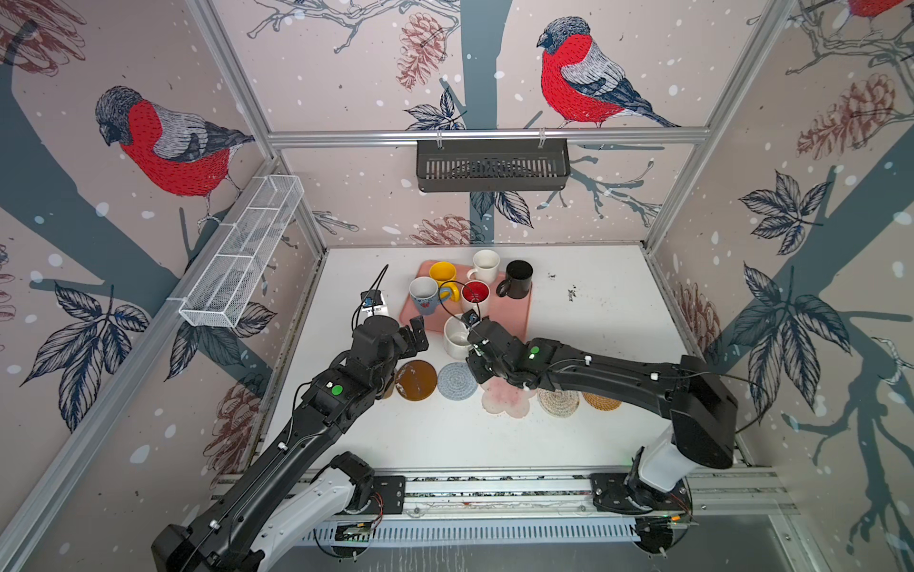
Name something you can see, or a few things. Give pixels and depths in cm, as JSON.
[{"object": "cream mug at back", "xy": [486, 262], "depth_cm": 109.7}, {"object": "black mug", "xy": [517, 283], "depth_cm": 104.3}, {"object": "black hanging wire basket", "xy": [443, 166], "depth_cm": 96.3}, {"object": "white wire mesh shelf", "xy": [219, 296], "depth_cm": 70.9}]
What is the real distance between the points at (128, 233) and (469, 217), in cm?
85.7
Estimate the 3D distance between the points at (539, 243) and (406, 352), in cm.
75.5
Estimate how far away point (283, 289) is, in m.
1.04
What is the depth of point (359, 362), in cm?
53.6
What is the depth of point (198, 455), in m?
0.73
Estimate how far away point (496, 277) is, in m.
1.09
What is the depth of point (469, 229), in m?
1.24
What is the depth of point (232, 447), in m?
0.81
